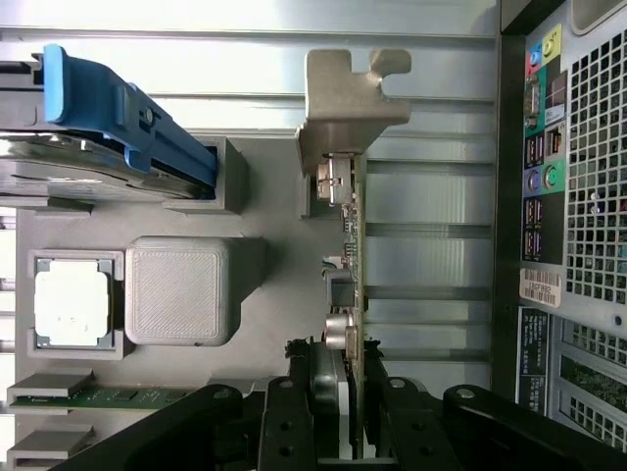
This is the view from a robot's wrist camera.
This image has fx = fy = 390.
From the viewpoint, the spot at 50,417 is farther than the grey moulded holder @ 181,288 by approximately 0.14 metres.
Along the camera's viewing axis, the spot at 625,137 is 0.15 metres out.
Of the pair the spot at 410,139 and the spot at 419,402, the one farther out is the spot at 410,139.
